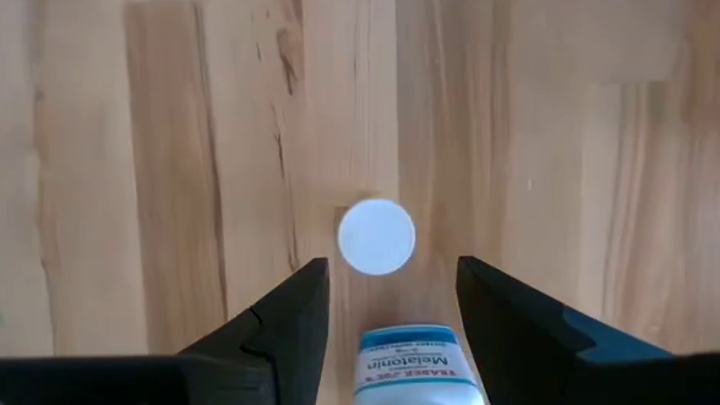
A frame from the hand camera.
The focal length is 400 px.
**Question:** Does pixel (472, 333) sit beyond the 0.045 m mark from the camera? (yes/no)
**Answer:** Yes.

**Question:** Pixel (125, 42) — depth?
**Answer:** 0.190 m.

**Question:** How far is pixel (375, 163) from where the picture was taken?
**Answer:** 0.193 m.

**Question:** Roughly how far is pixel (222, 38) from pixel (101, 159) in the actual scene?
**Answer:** 0.086 m.

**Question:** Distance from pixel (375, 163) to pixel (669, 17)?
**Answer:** 0.151 m.

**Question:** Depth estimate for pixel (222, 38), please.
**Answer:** 0.189 m.

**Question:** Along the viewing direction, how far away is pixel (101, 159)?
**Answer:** 0.197 m.

